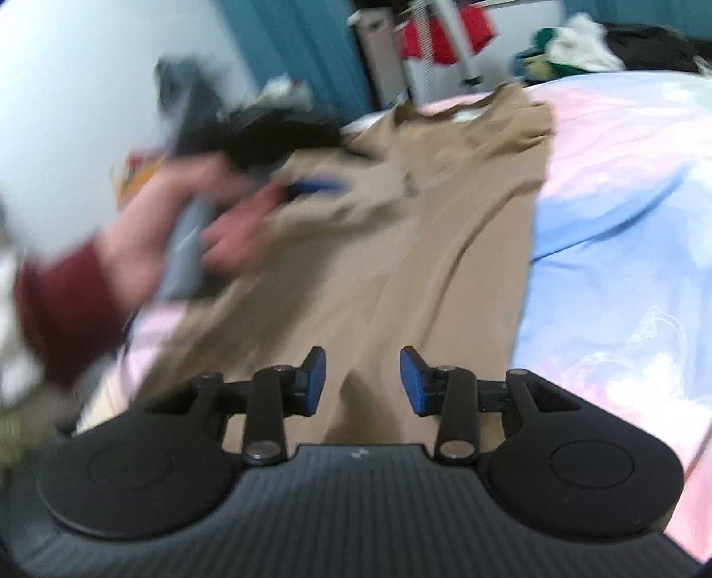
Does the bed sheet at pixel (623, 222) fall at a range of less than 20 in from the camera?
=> Yes.
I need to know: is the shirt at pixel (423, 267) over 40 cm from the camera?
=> No.
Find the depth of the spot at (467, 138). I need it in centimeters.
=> 41.5
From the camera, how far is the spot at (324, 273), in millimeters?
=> 322
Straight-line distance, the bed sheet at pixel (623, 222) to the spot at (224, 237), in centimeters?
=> 31.8
